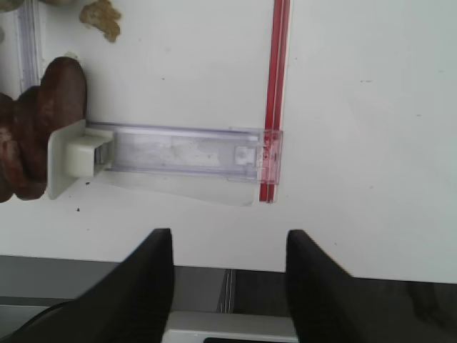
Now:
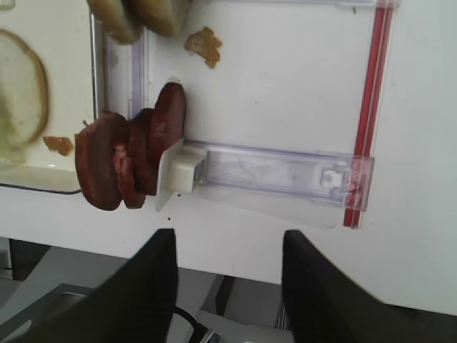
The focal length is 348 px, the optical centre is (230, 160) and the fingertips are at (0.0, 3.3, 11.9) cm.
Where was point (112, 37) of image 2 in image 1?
out of view
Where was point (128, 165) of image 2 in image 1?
[13, 149]
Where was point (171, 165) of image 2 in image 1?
[66, 147]
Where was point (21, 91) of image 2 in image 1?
out of view
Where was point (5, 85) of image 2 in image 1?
out of view
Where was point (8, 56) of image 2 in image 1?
out of view
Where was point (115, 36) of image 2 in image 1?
out of view
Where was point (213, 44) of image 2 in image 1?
[112, 16]
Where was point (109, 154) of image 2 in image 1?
out of view
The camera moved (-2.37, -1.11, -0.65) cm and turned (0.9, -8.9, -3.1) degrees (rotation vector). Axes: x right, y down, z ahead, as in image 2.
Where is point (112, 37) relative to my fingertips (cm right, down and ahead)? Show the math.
In image 1: out of view, so can't triangulate
Depth ≈ 19.0 cm
Right of the camera = (x - centre x) × depth / focal length = (112 - 230) × 19.0 / 348 = -6.4 cm
Down from the camera = (y - centre y) × depth / focal length = (37 - 160) × 19.0 / 348 = -6.7 cm
From the fingertips = (right, down, depth) - fingertips = (-6.4, -6.7, 19.0) - (0.0, 3.3, 11.9) = (-6.4, -10.0, 7.1) cm
Would the fingertips close on that exact spot? no
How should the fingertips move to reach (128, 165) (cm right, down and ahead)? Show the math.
In image 1: (13, 149)
Lens distortion: small
Corrected for the turn = (13, 149) rotated by (-0.9, 8.9, 3.1) degrees = (83, 146)
Disparity in x = 83 - 128 = -45 px
Pixels from centre = 83 - 230 = -147 px
Depth = (focal length × move right - pixels from centre × move ahead) / disparity = (348 × (-2.37) - (-147) × (-0.65)) / (-45) = (-824.76 - 95.55) / (-45) = -920.31 / (-45) = 20.5 cm
Right of the camera = (x - centre x) × depth / focal length = (128 - 230) × 20.5 / 348 = -6.0 cm
Down from the camera = (y - centre y) × depth / focal length = (165 - 160) × 20.5 / 348 = 0.3 cm
From the fingertips = (right, down, depth) - fingertips = (-6.0, 0.3, 20.5) - (0.0, 3.3, 11.9) = (-6.0, -3.0, 8.6) cm
Would the fingertips close on that exact spot? no
